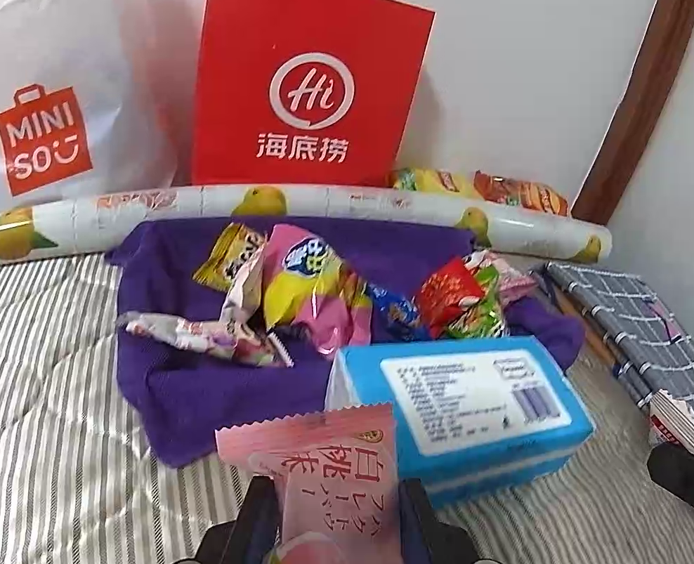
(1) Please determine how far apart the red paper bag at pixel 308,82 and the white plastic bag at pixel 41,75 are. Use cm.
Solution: 25 cm
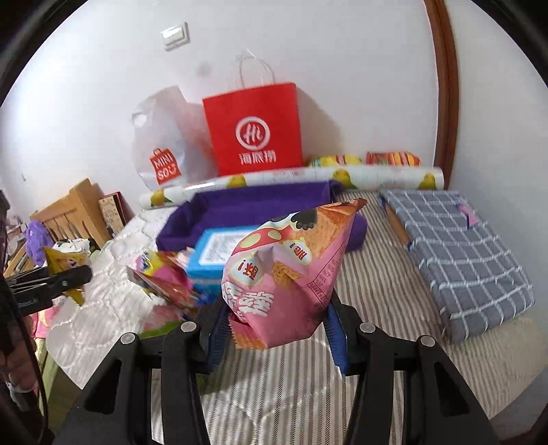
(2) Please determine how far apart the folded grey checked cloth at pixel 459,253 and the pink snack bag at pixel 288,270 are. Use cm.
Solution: 32 cm
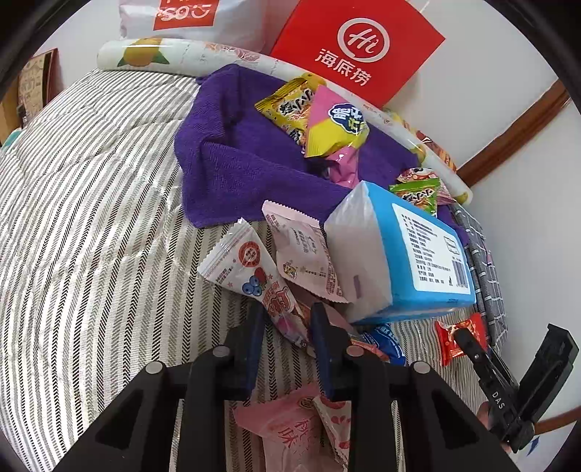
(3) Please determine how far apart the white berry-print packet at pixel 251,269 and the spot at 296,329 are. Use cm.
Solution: 4 cm
